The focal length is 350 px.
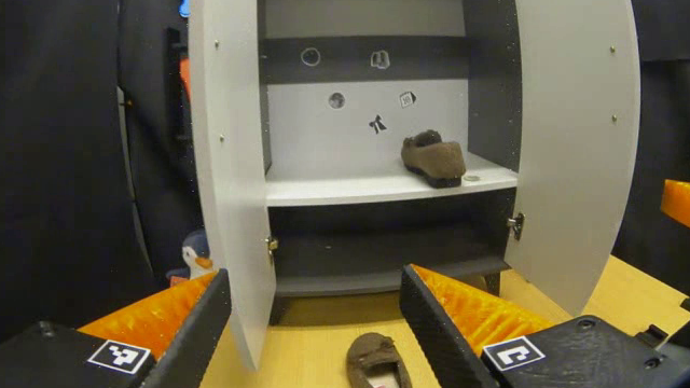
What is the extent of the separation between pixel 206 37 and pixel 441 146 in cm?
40.6

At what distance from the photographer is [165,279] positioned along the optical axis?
1133 millimetres

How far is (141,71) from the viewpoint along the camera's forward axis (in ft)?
2.815

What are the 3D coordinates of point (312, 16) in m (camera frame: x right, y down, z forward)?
(-0.069, -0.444, 0.669)

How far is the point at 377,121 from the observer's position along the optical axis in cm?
77.3

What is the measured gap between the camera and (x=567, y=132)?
415mm

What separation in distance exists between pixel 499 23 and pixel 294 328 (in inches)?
30.65

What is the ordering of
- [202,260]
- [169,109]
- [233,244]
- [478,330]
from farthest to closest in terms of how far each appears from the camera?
[169,109] → [202,260] → [233,244] → [478,330]

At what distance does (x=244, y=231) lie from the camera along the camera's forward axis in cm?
36.4

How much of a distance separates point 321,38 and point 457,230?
1.937 ft

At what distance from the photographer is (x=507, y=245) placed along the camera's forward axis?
2.012 feet

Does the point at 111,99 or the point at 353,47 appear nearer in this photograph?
the point at 353,47

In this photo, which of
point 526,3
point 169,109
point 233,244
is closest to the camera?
point 233,244

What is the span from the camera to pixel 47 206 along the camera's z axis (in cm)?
64.1

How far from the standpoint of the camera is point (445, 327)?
10.9cm

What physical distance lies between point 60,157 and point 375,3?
91.4cm

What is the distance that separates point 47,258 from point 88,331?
88.8 cm

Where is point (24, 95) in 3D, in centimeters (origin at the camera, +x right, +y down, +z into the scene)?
(-74.9, -20.6, 51.4)

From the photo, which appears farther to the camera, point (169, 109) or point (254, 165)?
point (169, 109)

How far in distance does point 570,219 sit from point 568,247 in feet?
0.157

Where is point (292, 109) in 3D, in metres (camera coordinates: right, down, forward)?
(-0.117, -0.214, 0.744)

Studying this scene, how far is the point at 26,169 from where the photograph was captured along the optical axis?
0.562m

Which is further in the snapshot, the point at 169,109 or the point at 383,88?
the point at 169,109
